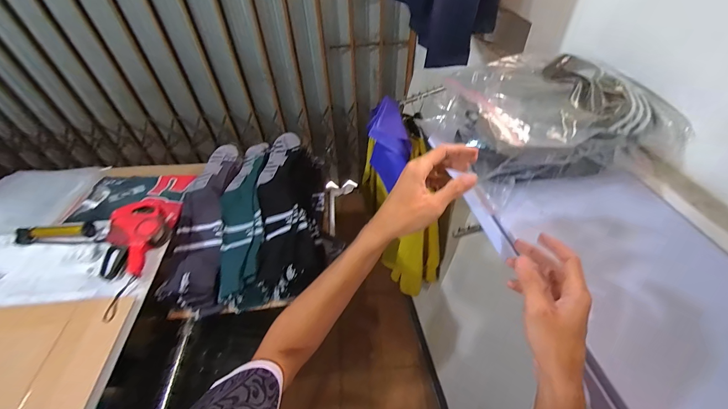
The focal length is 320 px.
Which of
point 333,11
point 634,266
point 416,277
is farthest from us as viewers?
point 333,11

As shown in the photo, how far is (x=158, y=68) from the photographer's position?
167.7 cm

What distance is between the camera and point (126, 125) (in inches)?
74.00

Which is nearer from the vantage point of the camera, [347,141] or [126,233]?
[126,233]

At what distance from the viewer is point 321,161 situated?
3.625 feet

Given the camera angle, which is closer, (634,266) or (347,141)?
(634,266)

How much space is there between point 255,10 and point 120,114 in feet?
3.173

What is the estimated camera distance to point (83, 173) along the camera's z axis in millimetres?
1188

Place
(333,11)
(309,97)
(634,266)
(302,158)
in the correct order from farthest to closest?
(309,97), (333,11), (302,158), (634,266)

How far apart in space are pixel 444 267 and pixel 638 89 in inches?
34.95

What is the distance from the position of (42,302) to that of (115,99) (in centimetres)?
136.3

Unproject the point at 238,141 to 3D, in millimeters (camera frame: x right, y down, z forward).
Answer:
(-789, -397, 2006)

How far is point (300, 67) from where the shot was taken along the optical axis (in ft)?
5.585

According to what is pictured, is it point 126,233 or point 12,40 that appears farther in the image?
point 12,40

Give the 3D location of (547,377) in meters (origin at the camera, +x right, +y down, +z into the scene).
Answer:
(0.189, 0.179, 0.329)

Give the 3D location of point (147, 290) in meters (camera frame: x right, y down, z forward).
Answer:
(-0.513, 0.204, 0.759)

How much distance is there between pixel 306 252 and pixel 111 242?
0.485 meters

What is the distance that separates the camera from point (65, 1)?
1.524m

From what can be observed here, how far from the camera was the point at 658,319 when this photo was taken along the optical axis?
44.2 centimetres

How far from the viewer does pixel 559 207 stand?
1.826ft

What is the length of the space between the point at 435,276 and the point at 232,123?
1461 millimetres

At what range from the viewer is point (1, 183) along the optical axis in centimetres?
107.5

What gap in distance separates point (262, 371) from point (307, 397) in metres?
1.230
